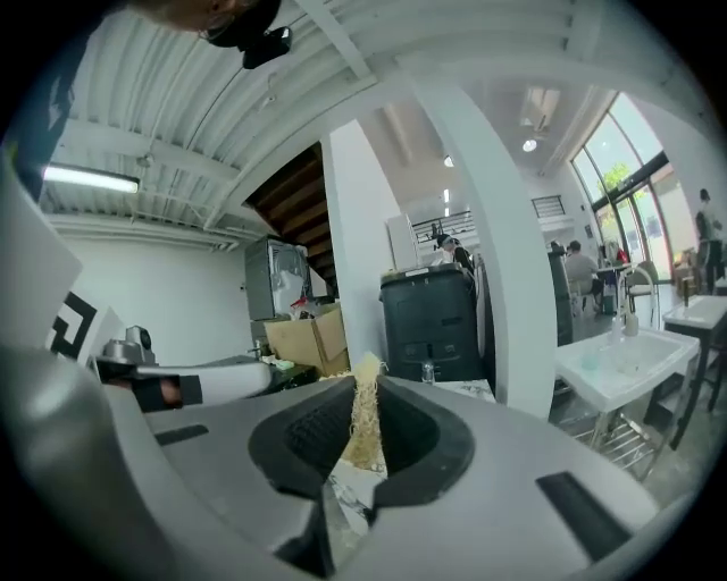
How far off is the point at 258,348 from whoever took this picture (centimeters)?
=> 109.0cm
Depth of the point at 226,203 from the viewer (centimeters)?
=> 170.6cm
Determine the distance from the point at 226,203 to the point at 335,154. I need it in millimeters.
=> 1621mm
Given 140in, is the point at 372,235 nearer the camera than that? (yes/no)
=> yes
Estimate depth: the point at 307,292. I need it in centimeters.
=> 189.7cm
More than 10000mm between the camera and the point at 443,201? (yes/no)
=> no
